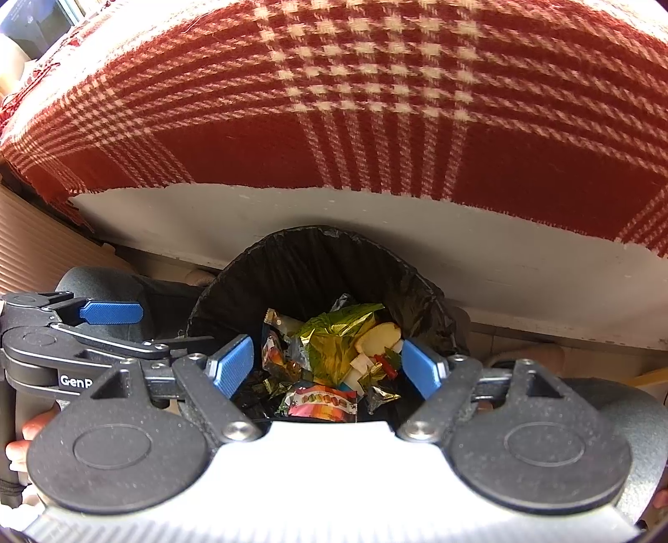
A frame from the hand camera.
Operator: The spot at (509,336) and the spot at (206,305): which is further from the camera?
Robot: The spot at (509,336)
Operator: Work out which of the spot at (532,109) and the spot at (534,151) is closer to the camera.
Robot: The spot at (532,109)
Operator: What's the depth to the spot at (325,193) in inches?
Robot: 12.1 inches
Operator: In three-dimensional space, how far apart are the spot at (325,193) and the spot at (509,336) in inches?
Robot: 20.8 inches
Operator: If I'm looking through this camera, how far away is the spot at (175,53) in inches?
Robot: 4.6 inches
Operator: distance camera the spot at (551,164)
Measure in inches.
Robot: 4.7 inches
